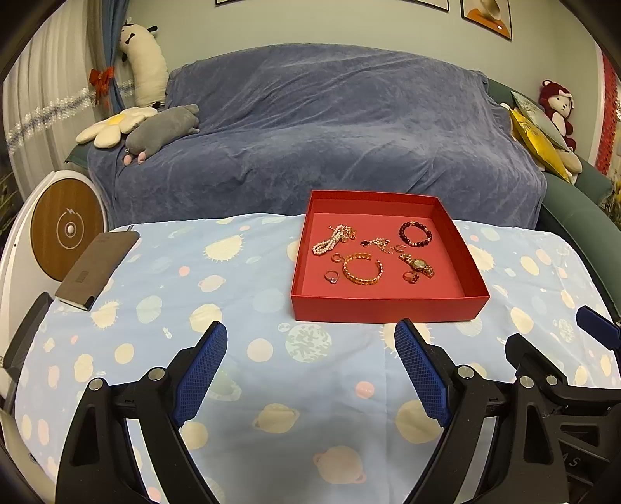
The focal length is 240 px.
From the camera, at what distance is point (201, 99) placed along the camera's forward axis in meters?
1.085

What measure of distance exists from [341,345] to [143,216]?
105.5 centimetres

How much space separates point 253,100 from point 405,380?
1297 mm

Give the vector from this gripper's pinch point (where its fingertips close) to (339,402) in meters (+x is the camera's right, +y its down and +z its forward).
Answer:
(0.027, 0.107, 0.079)

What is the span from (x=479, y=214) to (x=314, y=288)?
34.00 inches

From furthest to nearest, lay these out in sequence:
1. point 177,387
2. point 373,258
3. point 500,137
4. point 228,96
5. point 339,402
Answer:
point 228,96
point 500,137
point 373,258
point 339,402
point 177,387

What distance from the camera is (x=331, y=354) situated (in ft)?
0.820

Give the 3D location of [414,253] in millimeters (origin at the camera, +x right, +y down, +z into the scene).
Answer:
(165, -12, 362)

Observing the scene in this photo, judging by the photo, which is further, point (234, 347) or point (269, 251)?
point (269, 251)

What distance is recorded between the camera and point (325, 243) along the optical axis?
373mm

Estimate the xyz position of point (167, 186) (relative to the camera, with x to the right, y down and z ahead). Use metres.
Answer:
(-0.588, -0.302, 0.820)

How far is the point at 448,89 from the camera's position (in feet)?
3.135

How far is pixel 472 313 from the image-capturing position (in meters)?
0.251

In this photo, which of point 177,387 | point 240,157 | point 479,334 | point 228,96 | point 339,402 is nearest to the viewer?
point 177,387

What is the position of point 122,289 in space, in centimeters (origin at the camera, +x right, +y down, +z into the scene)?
(-32.5, 4.9, 31.6)

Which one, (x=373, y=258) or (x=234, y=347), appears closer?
(x=234, y=347)

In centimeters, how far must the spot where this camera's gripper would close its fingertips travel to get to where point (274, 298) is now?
18.6

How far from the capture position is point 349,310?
260 millimetres

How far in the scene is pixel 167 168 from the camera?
2.616 feet

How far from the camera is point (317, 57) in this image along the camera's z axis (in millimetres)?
959

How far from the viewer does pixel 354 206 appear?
433mm

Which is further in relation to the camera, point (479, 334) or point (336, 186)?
point (336, 186)

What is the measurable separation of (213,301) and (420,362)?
285 mm

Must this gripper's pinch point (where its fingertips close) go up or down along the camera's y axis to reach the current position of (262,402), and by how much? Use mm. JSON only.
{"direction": "down", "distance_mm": 108}

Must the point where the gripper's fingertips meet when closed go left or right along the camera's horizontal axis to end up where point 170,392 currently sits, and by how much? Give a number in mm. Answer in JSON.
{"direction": "left", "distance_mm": 45}

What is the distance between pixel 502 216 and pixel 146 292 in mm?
1215

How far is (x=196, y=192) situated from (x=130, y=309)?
0.670 meters
